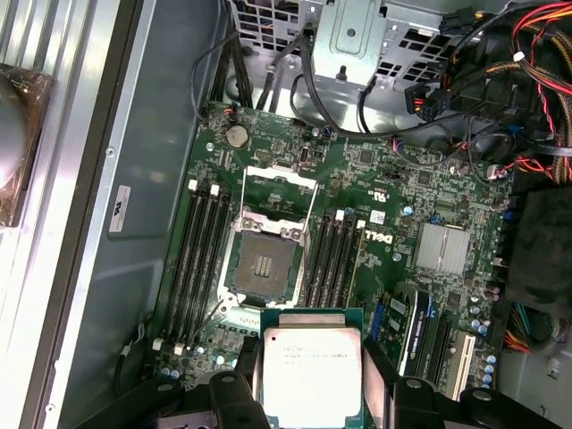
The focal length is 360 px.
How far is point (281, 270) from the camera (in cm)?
32.9
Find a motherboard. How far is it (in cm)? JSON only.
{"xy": [298, 214], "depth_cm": 33.3}
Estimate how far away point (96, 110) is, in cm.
18.4
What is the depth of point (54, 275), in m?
0.182
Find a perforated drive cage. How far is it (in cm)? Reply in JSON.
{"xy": [269, 22], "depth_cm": 29.8}
